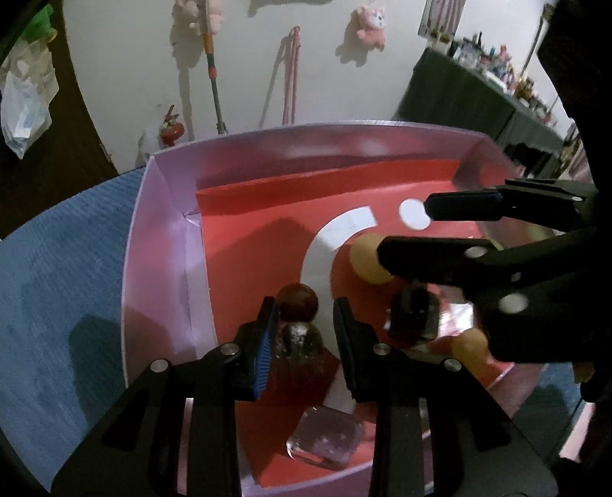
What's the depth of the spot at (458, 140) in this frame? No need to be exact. about 18 cm
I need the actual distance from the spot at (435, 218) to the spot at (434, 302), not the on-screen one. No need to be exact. about 6 cm
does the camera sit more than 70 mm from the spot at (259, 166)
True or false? true
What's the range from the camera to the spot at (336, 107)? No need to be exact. about 119 cm
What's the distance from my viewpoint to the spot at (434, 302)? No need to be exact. about 14 cm
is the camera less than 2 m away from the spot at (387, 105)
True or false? true
